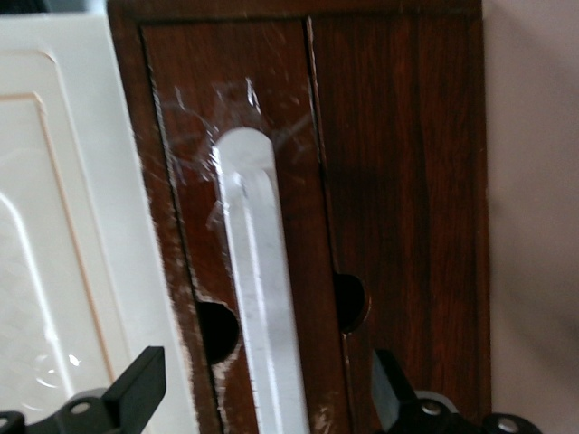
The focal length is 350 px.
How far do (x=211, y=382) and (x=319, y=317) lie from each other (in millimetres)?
76

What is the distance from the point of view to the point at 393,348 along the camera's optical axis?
0.24 metres

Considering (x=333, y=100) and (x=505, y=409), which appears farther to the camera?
(x=505, y=409)

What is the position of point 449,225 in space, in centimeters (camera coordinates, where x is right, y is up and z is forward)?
(10.2, -0.2, 22.7)

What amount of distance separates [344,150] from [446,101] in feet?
0.23

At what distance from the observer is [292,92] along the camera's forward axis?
0.19m

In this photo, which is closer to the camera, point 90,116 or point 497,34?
point 90,116

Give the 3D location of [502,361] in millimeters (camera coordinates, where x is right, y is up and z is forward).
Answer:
(150, -100, 249)

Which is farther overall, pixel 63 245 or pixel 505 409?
pixel 505 409

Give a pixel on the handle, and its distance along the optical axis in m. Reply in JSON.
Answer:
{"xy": [258, 271], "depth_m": 0.190}

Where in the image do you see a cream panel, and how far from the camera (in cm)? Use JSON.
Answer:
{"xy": [64, 225], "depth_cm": 18.6}

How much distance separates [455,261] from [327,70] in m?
0.15

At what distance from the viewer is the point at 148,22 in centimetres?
16.3

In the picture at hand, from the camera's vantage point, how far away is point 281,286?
0.20m

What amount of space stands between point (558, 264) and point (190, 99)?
8.67 inches

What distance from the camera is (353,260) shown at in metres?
0.22

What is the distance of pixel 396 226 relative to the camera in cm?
21.8

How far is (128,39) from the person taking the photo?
0.531 feet

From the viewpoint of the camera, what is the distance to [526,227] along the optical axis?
0.21m
